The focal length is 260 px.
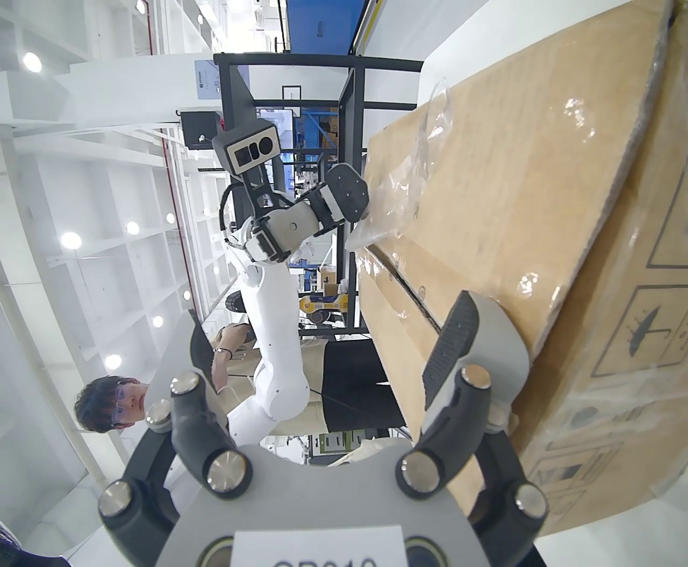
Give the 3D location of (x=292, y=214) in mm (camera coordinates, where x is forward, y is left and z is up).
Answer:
(283, 49, 80)

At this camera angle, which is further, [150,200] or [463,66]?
[150,200]

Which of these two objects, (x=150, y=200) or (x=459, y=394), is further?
(x=150, y=200)

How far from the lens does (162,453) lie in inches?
2.77

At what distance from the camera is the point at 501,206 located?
0.305ft

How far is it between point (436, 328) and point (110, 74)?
4595 mm

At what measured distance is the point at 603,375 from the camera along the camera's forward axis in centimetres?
8.1

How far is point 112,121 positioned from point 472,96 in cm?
446.1

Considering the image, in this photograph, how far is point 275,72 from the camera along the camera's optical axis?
2974 millimetres

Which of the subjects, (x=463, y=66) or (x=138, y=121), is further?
(x=138, y=121)

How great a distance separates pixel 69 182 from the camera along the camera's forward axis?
3078 mm

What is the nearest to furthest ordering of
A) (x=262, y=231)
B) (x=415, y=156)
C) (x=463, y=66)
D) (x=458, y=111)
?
(x=458, y=111), (x=415, y=156), (x=262, y=231), (x=463, y=66)

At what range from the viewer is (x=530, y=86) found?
7.6cm

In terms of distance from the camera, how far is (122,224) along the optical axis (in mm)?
3812

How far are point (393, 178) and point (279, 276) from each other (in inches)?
10.71

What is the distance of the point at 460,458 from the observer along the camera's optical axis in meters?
0.06

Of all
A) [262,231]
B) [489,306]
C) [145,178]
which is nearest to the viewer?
[489,306]

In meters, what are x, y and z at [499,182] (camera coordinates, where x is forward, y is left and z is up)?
(0.093, -0.061, 0.040)

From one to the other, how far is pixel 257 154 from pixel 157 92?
13.118 ft

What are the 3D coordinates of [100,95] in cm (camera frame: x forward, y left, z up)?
(282.7, 283.7, 236.2)

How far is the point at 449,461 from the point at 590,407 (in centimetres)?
7.1

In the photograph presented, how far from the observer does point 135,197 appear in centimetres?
403.7

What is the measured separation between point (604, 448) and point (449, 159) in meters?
0.15
